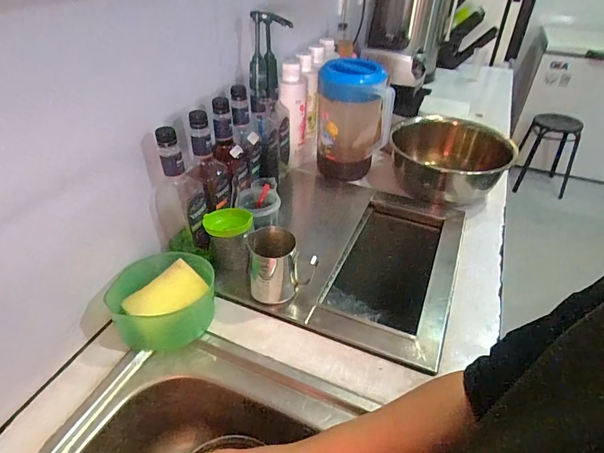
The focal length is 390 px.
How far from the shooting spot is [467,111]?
160.9 cm

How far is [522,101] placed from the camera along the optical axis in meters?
2.375

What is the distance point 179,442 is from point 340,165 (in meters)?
0.658

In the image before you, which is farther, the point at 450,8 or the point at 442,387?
the point at 450,8

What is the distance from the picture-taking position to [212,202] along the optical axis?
69.9 centimetres

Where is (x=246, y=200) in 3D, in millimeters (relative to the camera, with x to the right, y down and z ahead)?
(-111, -51, 781)

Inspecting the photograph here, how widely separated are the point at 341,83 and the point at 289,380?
594mm

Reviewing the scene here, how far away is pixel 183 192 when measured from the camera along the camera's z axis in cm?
64.6

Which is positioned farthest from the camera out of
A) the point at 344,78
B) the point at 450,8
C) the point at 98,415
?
the point at 450,8

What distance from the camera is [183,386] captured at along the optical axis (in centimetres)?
58.2

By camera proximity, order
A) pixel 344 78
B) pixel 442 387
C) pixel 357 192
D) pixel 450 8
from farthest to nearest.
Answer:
pixel 450 8 > pixel 357 192 > pixel 344 78 > pixel 442 387

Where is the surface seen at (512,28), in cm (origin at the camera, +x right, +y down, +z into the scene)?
(93.9, -88.3, 174.5)

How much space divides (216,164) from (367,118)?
36.5 cm

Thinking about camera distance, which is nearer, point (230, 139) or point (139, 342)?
point (139, 342)

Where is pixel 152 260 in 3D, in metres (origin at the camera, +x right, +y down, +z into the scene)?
(-0.246, 0.057, 0.646)

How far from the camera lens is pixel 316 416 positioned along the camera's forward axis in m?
0.529

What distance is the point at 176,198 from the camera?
68.6 centimetres

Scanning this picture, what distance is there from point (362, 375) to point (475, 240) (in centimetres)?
42.3

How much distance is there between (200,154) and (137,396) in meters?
0.392

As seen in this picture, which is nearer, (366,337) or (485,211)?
(366,337)

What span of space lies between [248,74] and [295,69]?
0.157 metres

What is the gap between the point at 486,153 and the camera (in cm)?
95.1

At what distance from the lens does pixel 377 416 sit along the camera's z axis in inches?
18.47
